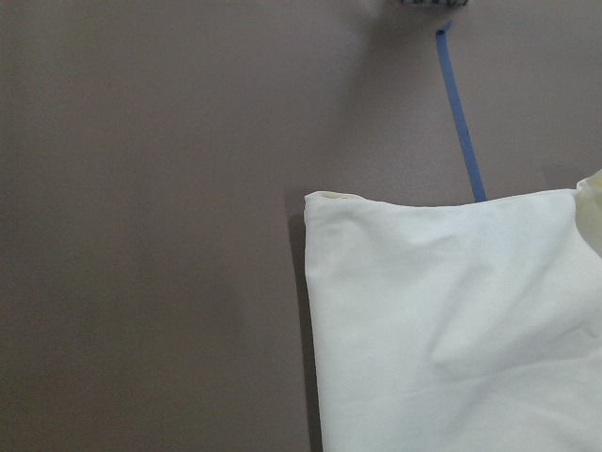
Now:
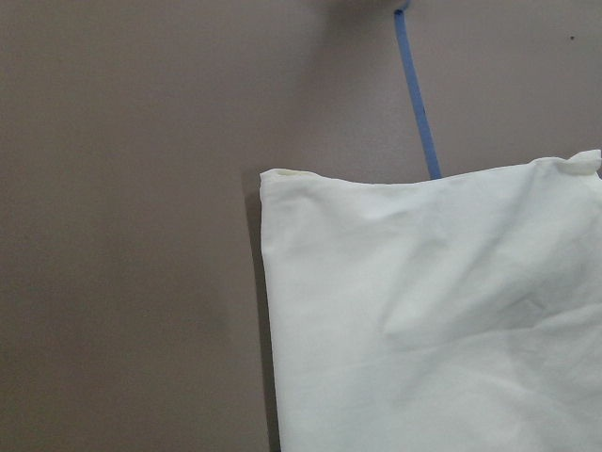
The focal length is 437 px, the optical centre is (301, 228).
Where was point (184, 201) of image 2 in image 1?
[229, 223]
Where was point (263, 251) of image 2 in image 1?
[307, 275]
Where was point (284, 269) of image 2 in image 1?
[329, 294]
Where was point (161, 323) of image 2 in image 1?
[206, 347]
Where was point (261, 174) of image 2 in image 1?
[306, 197]
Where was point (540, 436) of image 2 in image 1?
out of view
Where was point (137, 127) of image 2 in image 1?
[183, 149]
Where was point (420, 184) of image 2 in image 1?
[466, 207]
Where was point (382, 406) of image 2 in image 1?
[430, 438]
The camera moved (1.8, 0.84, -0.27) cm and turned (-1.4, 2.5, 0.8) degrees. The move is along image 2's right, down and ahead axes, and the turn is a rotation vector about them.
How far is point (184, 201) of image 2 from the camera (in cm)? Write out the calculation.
Same point in image 1: (229, 223)
Lens distortion: small
Without the rotation = (229, 223) rotated by (1.4, -2.5, -0.8) degrees = (209, 213)
Shift in x = 209 - 184 = 25 px
Pixels from centre = 209 - 301 = -92 px
Depth = (focal length · move right - pixels from centre · move ahead) / shift = (437 · 1.8 - (-92) · (-0.27)) / 25 = (786.6 - 24.84) / 25 = 761.76 / 25 = 30.5 cm
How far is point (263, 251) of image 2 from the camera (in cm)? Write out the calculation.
Same point in image 1: (307, 275)
Lens distortion: small
Without the rotation = (307, 275) rotated by (1.4, -2.5, -0.8) degrees = (289, 264)
Shift in x = 289 - 263 = 26 px
Pixels from centre = 289 - 301 = -12 px
Depth = (focal length · move right - pixels from centre · move ahead) / shift = (437 · 1.8 - (-12) · (-0.27)) / 26 = (786.6 - 3.24) / 26 = 783.36 / 26 = 30.1 cm
